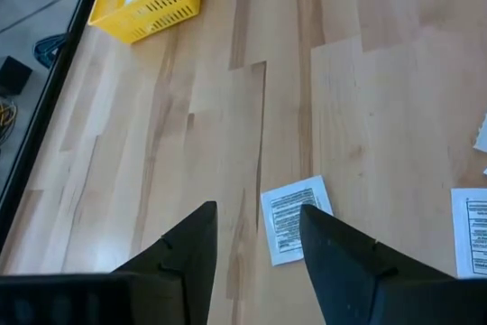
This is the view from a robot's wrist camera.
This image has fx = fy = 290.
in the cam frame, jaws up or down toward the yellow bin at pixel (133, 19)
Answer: up
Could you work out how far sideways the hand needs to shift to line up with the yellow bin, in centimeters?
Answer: left: 13.9 centimetres
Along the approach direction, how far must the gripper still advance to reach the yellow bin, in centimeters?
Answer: 31.6 centimetres
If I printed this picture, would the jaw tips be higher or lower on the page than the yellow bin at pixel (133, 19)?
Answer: lower
